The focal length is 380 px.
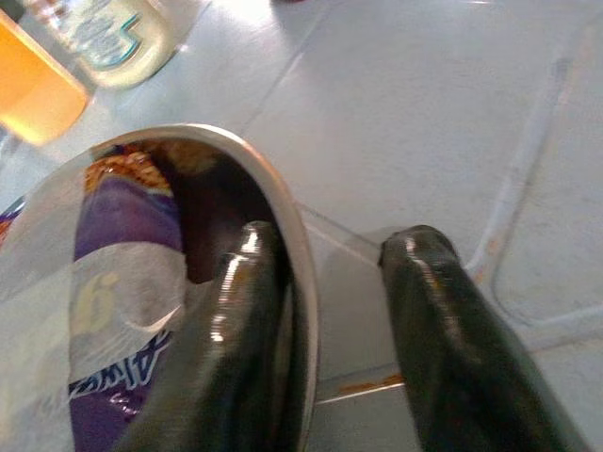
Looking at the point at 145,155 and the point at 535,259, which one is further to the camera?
the point at 145,155

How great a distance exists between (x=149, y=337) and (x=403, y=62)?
12.7 cm

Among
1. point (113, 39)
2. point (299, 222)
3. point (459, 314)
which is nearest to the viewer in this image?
point (459, 314)

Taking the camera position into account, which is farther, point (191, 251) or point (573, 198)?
point (191, 251)

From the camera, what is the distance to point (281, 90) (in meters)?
0.170

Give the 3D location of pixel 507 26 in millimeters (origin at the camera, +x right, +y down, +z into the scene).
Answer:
(70, -66, 130)

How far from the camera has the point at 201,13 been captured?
0.247 m

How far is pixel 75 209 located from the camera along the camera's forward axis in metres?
0.126

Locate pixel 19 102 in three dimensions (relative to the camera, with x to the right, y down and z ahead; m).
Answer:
(-0.170, -0.071, 0.229)

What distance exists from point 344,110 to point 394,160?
1.33 inches

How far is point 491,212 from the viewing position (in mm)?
102

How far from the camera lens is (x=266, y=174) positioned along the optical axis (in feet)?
0.343

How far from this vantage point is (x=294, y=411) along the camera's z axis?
7.2 cm

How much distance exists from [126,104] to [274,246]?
0.627ft

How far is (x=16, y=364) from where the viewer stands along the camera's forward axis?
0.106m

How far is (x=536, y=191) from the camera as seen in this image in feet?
0.330

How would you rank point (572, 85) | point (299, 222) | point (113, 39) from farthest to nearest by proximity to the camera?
point (113, 39)
point (572, 85)
point (299, 222)

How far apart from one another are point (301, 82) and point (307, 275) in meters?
0.114

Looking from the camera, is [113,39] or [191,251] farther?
[113,39]

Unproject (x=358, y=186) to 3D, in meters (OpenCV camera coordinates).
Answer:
(0.019, -0.011, 0.126)

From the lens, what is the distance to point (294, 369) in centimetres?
7.4

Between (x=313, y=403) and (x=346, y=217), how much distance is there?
62 millimetres
